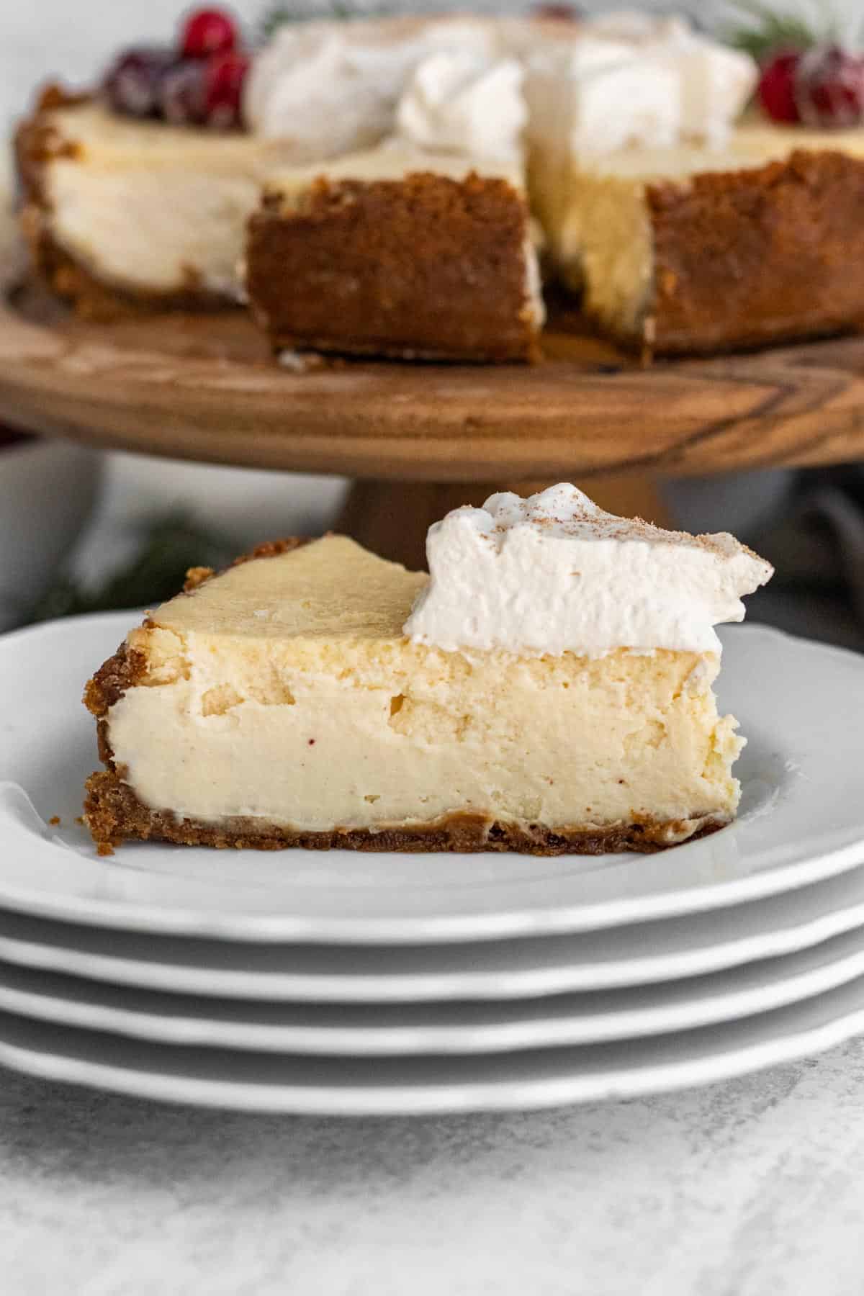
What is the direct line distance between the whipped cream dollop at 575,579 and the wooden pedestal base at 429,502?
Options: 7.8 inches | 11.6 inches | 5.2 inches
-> 7.8 inches
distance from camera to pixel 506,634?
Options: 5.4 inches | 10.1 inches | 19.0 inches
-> 19.0 inches
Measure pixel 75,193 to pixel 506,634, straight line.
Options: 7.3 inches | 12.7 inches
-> 12.7 inches
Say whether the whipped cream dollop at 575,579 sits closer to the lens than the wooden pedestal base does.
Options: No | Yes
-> Yes
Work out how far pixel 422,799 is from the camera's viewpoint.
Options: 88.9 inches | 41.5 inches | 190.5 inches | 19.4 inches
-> 19.4 inches
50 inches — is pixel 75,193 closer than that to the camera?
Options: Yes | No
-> Yes
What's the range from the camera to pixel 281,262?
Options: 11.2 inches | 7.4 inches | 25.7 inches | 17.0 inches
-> 25.7 inches
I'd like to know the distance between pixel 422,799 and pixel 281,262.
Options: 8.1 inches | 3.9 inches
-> 8.1 inches
